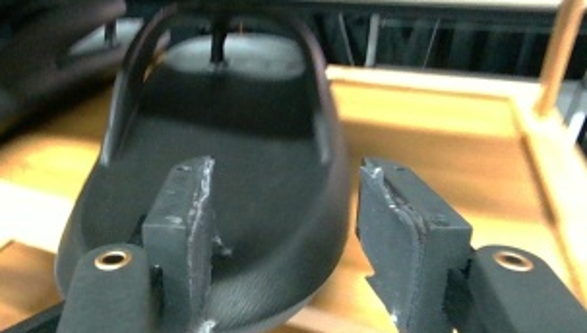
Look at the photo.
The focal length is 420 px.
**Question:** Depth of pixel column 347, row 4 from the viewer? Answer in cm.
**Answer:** I'd say 111.9 cm.

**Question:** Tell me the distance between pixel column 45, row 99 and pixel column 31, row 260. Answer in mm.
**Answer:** 231 mm

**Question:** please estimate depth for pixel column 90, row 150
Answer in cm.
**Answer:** That's 21.5 cm.

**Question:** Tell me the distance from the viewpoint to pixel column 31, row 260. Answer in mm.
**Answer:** The depth is 388 mm.

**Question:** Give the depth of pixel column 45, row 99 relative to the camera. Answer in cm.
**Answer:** The camera is 23.5 cm from pixel column 45, row 99.

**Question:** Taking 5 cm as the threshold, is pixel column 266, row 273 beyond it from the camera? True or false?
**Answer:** true

